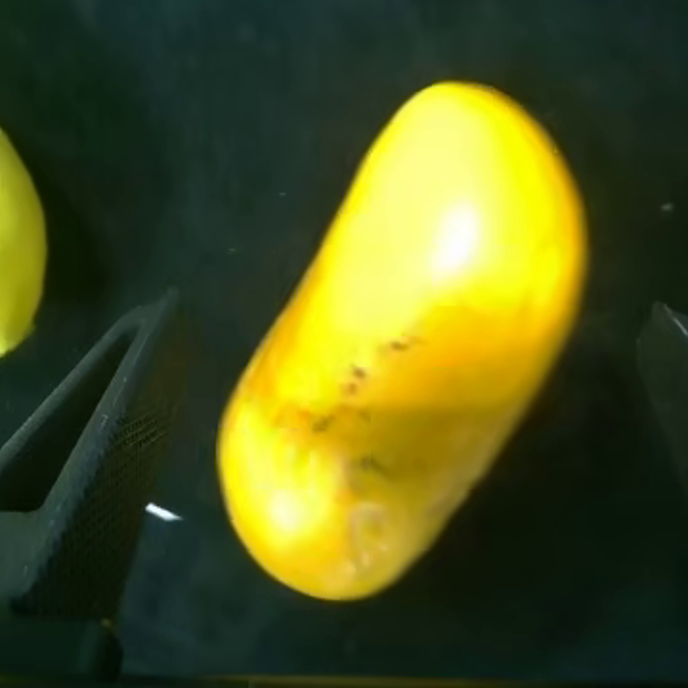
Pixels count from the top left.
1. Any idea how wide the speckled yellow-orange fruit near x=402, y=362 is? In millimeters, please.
I'd put it at 52 millimeters.
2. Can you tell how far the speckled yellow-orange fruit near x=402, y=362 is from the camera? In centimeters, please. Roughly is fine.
Maybe 12 centimeters.
